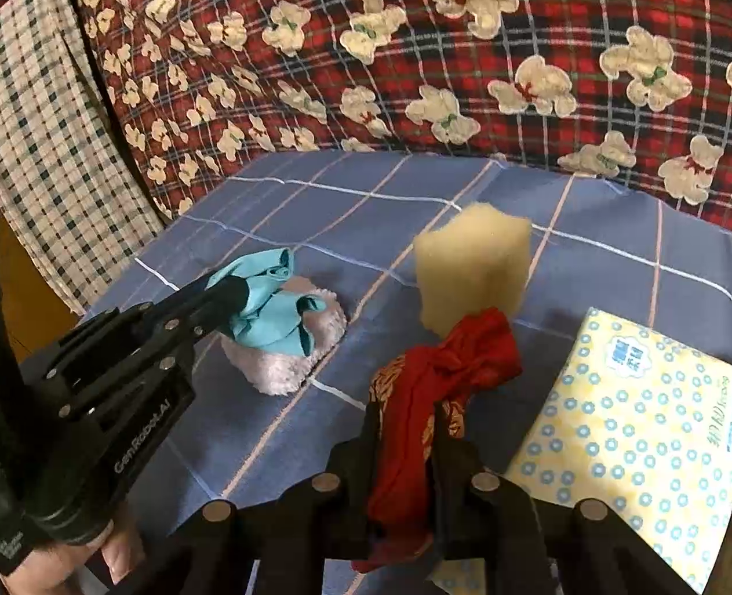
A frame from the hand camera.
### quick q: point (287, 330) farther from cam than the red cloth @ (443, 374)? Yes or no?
Yes.

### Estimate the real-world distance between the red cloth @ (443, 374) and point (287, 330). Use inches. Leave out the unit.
3.3

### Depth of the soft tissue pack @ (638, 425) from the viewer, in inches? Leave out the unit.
3.5

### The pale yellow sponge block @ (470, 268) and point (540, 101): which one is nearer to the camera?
pale yellow sponge block @ (470, 268)

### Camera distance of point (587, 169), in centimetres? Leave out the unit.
26.7

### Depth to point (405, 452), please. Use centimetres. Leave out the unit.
9.2

